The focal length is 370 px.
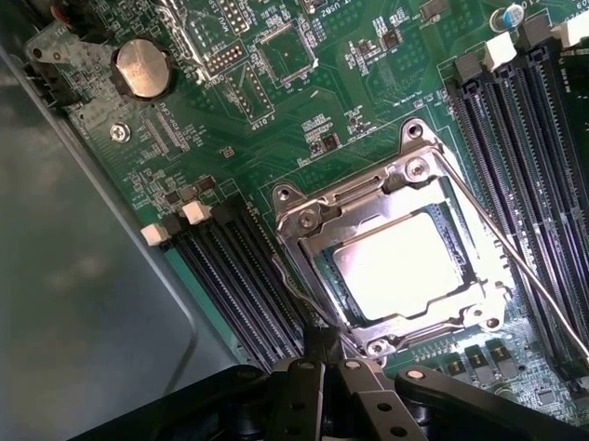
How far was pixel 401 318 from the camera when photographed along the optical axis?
0.160 meters

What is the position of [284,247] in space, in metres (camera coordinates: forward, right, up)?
(0.157, -0.004, -0.011)

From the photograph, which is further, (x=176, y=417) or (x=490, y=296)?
(x=490, y=296)

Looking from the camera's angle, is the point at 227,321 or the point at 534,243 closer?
the point at 534,243

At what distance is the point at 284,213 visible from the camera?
0.152m

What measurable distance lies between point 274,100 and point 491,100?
0.077 meters

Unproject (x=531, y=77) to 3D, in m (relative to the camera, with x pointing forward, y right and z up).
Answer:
(0.123, 0.080, 0.048)

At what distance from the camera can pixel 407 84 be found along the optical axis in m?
0.132

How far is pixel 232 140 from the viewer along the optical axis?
5.72 inches

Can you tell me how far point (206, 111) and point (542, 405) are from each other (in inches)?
8.29

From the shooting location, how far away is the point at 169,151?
14.9cm

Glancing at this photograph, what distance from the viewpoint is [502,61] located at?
112 mm

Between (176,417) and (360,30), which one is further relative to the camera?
(360,30)

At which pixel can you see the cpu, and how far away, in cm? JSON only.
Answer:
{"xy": [406, 261], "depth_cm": 14.9}

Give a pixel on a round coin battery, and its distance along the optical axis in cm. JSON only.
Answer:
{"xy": [143, 69], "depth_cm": 13.3}

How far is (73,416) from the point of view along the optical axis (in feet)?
0.332

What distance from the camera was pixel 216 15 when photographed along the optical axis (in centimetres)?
12.9

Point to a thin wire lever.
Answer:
(530,275)

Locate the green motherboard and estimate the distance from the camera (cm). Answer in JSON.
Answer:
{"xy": [350, 81], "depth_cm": 13.4}

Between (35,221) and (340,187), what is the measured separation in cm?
10.6

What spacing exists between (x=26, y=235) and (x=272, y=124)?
0.090 m
